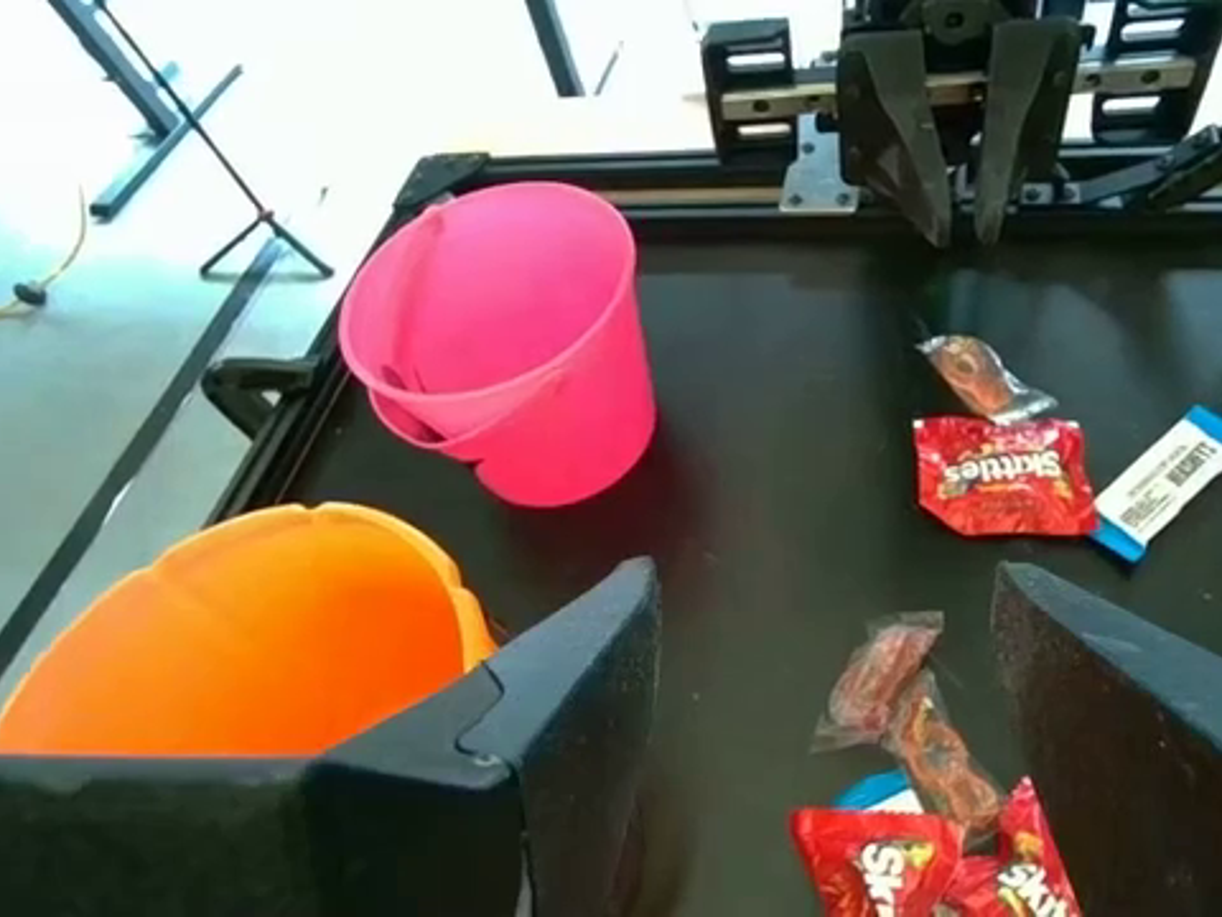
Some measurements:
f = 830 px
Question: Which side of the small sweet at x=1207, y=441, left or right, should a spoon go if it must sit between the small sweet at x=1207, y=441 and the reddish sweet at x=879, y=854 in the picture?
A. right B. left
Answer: B

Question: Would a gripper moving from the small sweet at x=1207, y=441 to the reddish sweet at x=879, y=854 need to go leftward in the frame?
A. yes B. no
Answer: A

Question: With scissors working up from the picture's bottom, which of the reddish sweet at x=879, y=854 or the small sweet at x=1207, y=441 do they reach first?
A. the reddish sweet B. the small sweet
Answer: A

